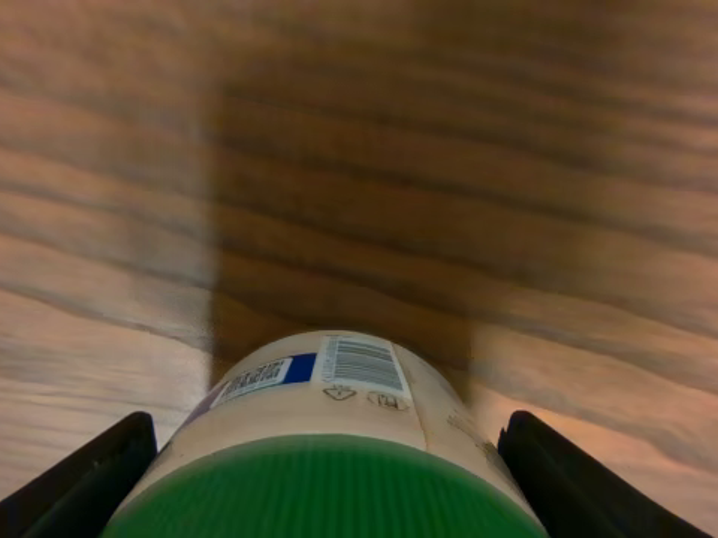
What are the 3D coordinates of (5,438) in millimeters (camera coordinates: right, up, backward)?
(-92, -44, -119)

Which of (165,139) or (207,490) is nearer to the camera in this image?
(207,490)

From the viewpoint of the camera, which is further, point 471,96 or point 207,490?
point 471,96

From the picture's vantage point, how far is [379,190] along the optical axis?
4.35 inches

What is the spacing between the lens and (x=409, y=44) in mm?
104

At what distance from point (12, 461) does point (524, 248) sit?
14.1 cm

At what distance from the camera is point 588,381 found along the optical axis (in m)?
0.124

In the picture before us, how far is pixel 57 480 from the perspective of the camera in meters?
0.064

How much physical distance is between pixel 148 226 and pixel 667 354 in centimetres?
12.8

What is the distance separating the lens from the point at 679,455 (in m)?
0.130

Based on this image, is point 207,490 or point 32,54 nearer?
point 207,490

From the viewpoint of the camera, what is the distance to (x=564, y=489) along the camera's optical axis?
0.070m

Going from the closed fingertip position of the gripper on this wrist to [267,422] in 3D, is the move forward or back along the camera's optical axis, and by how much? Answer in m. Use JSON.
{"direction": "back", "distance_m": 0.025}

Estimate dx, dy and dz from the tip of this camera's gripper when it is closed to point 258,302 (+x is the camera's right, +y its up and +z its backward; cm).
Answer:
(-1.6, 2.6, -2.0)

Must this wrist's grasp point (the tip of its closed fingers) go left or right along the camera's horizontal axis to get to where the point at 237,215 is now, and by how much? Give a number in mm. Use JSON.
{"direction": "left", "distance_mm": 20}

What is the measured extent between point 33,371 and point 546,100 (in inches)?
5.40

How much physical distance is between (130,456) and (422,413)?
5.0 cm

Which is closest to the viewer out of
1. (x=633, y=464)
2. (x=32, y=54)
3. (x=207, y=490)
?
(x=207, y=490)

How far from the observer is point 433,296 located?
0.117 m

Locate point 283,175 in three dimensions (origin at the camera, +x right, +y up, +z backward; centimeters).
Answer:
(-1.7, 2.1, -10.8)

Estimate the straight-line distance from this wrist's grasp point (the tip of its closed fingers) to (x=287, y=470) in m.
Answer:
0.036

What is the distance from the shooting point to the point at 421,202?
0.112 meters

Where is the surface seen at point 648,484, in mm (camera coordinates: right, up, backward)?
(75, -57, -132)

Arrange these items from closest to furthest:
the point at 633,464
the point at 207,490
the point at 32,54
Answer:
the point at 207,490 → the point at 32,54 → the point at 633,464

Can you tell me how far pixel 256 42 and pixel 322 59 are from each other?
14 millimetres

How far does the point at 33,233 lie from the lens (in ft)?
0.353

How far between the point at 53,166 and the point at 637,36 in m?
0.131
